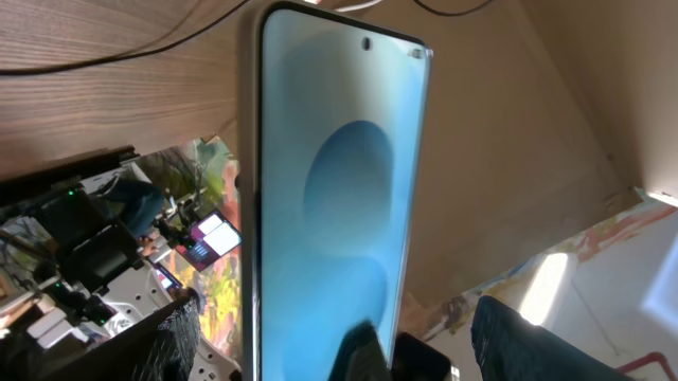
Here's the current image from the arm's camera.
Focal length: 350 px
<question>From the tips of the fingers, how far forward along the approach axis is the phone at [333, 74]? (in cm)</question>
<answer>2.0 cm</answer>
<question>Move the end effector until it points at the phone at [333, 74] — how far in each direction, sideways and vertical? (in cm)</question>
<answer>0.1 cm to the left; 6.1 cm up</answer>
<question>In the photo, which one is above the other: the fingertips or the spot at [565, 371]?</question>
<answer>the fingertips</answer>
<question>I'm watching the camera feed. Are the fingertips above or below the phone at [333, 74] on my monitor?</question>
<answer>below</answer>
